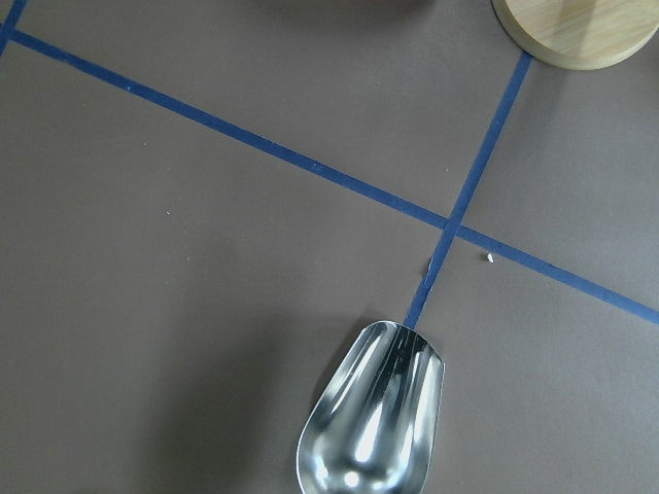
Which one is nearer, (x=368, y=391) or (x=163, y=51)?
(x=368, y=391)

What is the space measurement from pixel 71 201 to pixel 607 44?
0.45 meters

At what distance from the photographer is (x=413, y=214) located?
15.38 inches

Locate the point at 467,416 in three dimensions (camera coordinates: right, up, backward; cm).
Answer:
(11.2, -13.9, -38.7)

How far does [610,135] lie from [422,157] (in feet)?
0.52

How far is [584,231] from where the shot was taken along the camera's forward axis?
1.290ft

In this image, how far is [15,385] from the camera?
1.242ft

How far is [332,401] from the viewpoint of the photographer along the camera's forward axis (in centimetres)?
35.9

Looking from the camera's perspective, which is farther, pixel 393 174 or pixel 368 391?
pixel 393 174

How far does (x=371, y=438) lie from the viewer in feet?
1.17

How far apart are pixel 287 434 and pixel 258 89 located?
28.2cm

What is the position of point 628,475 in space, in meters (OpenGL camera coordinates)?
(0.243, -0.188, -0.386)

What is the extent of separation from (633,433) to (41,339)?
1.594 ft

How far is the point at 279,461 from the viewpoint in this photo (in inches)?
14.97

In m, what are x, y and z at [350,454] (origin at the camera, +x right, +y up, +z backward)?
(0.015, -0.156, -0.355)

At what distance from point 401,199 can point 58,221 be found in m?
0.28

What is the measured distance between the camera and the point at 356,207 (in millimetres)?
390

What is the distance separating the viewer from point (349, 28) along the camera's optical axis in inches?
15.59

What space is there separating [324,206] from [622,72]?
275 millimetres

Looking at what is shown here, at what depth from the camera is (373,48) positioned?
0.40 metres
